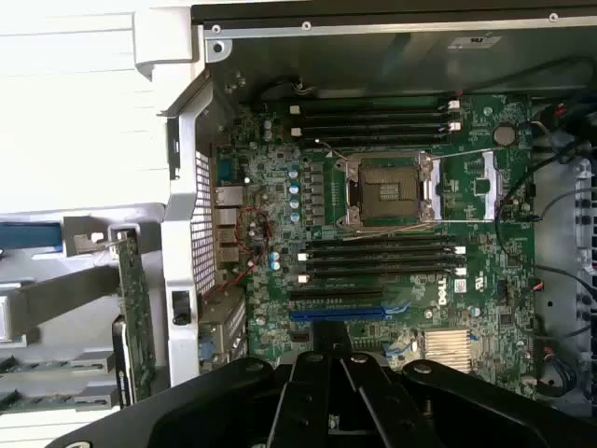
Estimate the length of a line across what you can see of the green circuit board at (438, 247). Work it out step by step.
Real size ≈ 26.6 cm
Edge pixels: (267, 252), (533, 245)
Size in pixels = √((533 − 267)² + (252 − 245)²) = 266 px
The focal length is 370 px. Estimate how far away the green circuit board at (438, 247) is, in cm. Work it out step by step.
Depth = focal length × real size ÷ size in pixels = 370 × 26.6 ÷ 266 = 37.0 cm
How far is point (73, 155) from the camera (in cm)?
36.7
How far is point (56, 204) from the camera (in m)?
0.37
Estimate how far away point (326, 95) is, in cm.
35.0
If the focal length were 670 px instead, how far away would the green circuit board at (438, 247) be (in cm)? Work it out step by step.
Depth = focal length × real size ÷ size in pixels = 670 × 26.6 ÷ 266 = 67.0 cm
